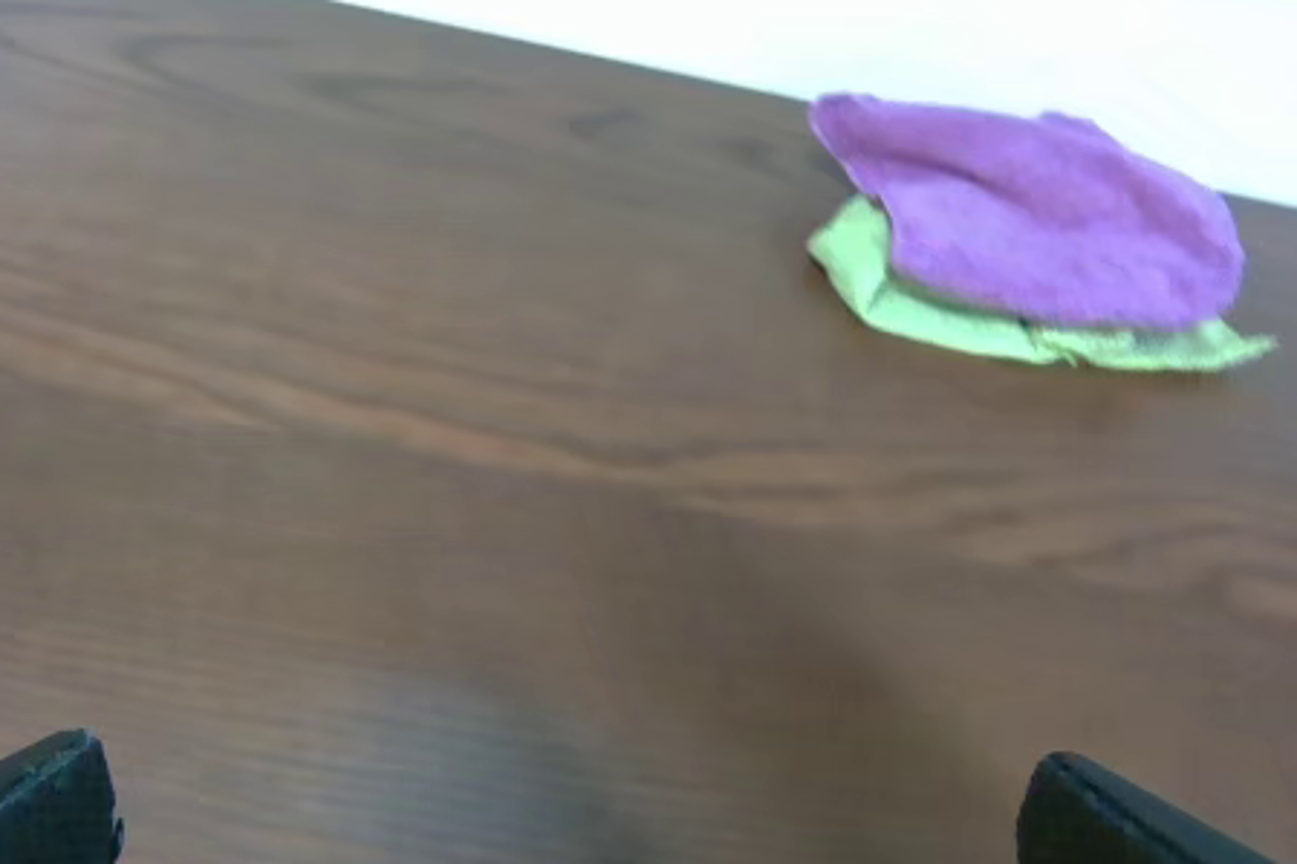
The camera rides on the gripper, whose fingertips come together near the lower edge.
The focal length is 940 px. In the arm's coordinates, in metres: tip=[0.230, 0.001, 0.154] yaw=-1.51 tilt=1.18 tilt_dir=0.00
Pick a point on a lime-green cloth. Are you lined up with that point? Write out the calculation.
Lime-green cloth: pixel (937, 316)
Where the gripper would land if it went straight down: below the picture
Gap right in the picture ~ 0.197 m
Gap up in the picture ~ 0.316 m
Picture right, in the arm's axes = (cos(yaw), sin(yaw)) = (cos(-1.51), sin(-1.51)) = (0.061, -0.998)
Picture up, in the arm's axes = (-sin(yaw), cos(yaw)) = (0.998, 0.061)
Move = gap right * picture right + gap up * picture up = 0.197 * (0.061, -0.998) + 0.316 * (0.998, 0.061) = (0.327, -0.177) m
New position = tip + move = (0.230, 0.001) + (0.327, -0.177) = (0.557, -0.176) m
Distance to move = sqrt(0.327**2 + (-0.177)**2) = 0.372 m
Lined up (within 0.02 m)? 0.372 >= 0.02, so no
